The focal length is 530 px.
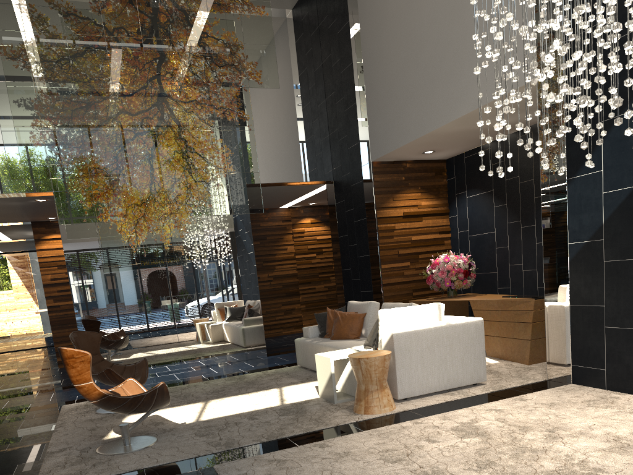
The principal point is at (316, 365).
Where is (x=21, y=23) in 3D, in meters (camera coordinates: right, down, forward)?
(-3.52, -4.08, 6.36)

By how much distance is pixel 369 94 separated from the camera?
7.52m

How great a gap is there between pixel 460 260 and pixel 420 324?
2601mm

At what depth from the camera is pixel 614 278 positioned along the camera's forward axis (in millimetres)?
4440

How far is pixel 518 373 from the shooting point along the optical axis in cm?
569

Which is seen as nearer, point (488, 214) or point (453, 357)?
point (453, 357)

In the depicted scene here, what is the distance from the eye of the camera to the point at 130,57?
6.84 metres

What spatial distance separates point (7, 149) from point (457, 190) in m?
6.11

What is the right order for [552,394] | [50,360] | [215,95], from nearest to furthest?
[552,394] < [215,95] < [50,360]

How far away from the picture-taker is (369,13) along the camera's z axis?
7.19 meters

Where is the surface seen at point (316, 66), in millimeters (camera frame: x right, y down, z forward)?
(-5, -4877, 8695)

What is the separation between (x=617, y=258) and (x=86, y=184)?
6.11 metres

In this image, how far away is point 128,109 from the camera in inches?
272

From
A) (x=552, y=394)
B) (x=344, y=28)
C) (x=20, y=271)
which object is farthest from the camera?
(x=20, y=271)

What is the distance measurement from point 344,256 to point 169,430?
17.2ft

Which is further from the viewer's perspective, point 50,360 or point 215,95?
point 50,360

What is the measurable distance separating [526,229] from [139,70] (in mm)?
5429

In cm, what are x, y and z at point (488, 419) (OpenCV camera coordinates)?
(135, 42, 418)

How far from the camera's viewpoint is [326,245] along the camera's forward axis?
12232 mm

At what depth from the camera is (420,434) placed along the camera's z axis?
4.00 meters

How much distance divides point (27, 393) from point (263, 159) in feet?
16.7

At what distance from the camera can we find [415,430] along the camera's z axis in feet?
13.5

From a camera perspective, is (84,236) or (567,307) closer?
(567,307)
